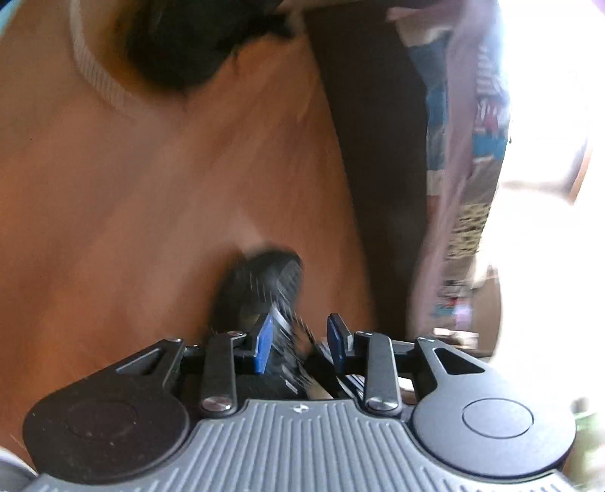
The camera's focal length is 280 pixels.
Find the distance between the point at (x=470, y=273) and the camera. I need it in millimeters. Format: JSON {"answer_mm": 1072}
Tell me how far it is between the point at (x=250, y=192) and the point at (x=480, y=380). I need it in millimeters. Format: JSON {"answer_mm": 311}
i need the depth for the point at (x=250, y=192)
I need it in millimeters. Format: JSON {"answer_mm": 331}
What's the camera's distance to the point at (x=480, y=380)? I need it in millimeters. Format: JSON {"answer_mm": 59}
